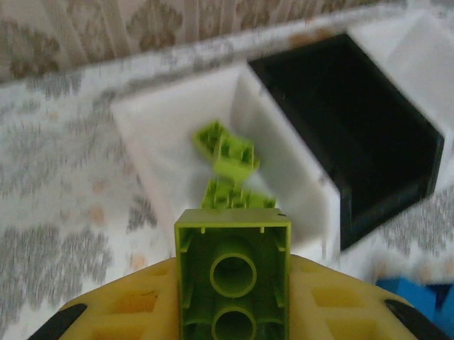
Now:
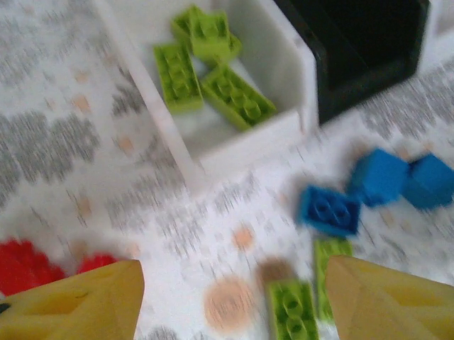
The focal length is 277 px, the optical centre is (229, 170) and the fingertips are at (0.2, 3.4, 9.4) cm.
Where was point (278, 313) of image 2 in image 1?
out of view
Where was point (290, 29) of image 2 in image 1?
[316, 167]
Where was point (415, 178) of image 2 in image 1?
[445, 315]
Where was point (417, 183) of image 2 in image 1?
[448, 321]
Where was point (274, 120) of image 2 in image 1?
[297, 248]
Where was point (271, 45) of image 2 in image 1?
[294, 173]
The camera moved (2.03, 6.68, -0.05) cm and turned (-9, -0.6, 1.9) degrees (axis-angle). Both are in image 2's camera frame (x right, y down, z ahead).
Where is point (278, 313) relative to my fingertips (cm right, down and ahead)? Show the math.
Same point in image 1: out of view, so can't triangulate
Depth by eye ~ 20.3 cm
Right of the camera = (x - centre x) * depth / focal length = (278 - 229) * 20.3 / 277 = 3.6 cm
Down from the camera = (y - centre y) * depth / focal length = (313 - 170) * 20.3 / 277 = 10.5 cm
Offset = (right, down, depth) - fingertips = (3.6, 10.5, 20.3) - (0.2, 3.4, 9.4) = (3.4, 7.1, 10.9) cm
Between the fingers? no
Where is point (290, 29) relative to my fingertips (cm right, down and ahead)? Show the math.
Same point in image 1: (316, 167)
Lens distortion: small
Without the rotation = (316, 167) rotated by (9, 0.6, -1.9) degrees = (320, 120)
Shift in y = 120 - 29 = 91 px
Pixels from centre = 120 - 170 = -50 px
Depth = (focal length * move down - pixels from centre * move ahead) / shift = (277 * 6.68 - (-50) * (-0.05)) / 91 = (1850.36 - 2.5) / 91 = 1847.86 / 91 = 20.3 cm
Right of the camera = (x - centre x) * depth / focal length = (290 - 229) * 20.3 / 277 = 4.5 cm
Down from the camera = (y - centre y) * depth / focal length = (29 - 170) * 20.3 / 277 = -10.3 cm
Offset = (right, down, depth) - fingertips = (4.5, -10.3, 20.3) - (0.2, 3.4, 9.4) = (4.3, -13.7, 10.9) cm
Between the fingers? no
